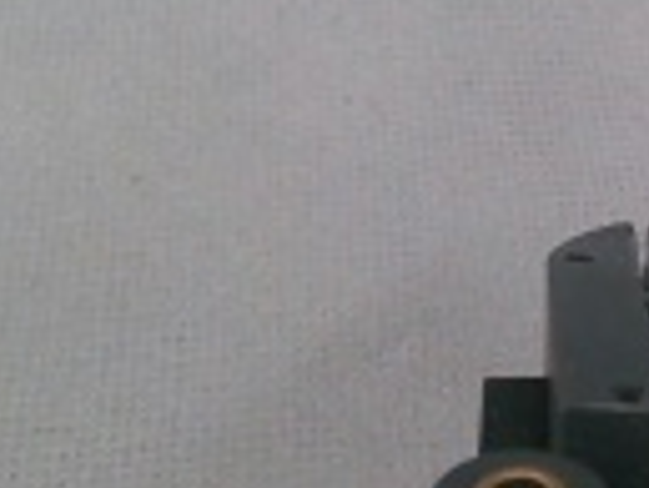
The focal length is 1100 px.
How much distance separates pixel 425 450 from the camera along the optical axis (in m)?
0.146

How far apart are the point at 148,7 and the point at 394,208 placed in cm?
5.2

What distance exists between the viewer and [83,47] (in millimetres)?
181

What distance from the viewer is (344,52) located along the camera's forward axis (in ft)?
0.588

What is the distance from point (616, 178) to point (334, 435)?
5.9cm

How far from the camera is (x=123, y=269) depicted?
16.3 cm

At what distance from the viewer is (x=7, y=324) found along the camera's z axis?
15.6 centimetres

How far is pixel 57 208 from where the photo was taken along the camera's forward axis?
0.552 feet

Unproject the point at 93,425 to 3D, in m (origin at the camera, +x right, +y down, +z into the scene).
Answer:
(-0.029, 0.024, 0.148)

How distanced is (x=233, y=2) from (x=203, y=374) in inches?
2.54

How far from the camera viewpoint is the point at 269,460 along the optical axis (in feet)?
0.480

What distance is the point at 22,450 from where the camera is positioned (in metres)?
0.145

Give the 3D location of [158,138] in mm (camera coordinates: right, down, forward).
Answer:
(-24, -16, 174)

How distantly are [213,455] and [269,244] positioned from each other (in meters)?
0.034

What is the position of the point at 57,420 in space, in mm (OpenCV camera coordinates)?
(-33, 23, 148)

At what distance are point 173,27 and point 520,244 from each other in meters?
0.065

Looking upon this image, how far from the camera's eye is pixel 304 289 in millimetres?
162
